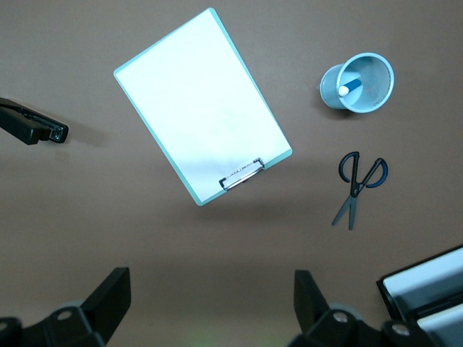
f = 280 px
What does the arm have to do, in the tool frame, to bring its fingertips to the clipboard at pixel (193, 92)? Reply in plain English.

The hand-frame displacement from the fingertips to the clipboard at pixel (193, 92) is 6.1 centimetres to the left, 17.3 centimetres up and 39.1 centimetres forward.

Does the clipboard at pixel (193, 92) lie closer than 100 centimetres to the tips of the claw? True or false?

True

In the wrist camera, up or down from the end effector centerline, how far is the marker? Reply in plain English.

In the gripper's frame, the marker sits relative to its pointing line, up or down, at 15.6 centimetres up.

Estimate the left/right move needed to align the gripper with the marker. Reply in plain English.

To be in line with the marker, the fingertips should slide 18.0 centimetres to the right.

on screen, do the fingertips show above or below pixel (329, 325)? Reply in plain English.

In the image, the fingertips are above pixel (329, 325).

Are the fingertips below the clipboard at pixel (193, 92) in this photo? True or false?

True.

